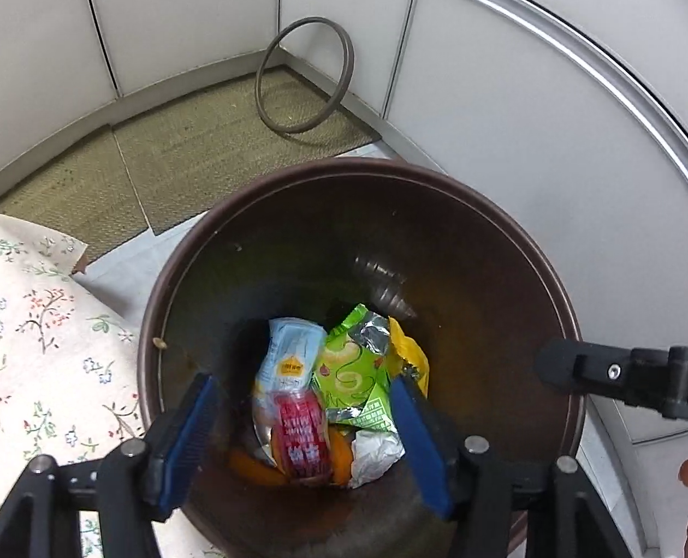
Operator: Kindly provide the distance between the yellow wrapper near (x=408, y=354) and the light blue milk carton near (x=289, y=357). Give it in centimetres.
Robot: ~11.5cm.
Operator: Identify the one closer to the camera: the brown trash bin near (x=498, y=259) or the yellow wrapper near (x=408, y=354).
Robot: The brown trash bin.
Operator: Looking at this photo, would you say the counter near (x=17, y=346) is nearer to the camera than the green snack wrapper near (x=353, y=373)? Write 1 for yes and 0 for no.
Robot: 1
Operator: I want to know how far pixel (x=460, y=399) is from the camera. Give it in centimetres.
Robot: ~29.5cm.
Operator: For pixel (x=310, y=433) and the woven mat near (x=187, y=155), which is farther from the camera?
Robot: The woven mat near (x=187, y=155).
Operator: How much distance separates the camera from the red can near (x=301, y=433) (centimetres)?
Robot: ~29.3cm.
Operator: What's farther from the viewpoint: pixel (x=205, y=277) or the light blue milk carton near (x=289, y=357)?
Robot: The light blue milk carton near (x=289, y=357).
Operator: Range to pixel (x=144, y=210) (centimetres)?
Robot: ~49.8cm.
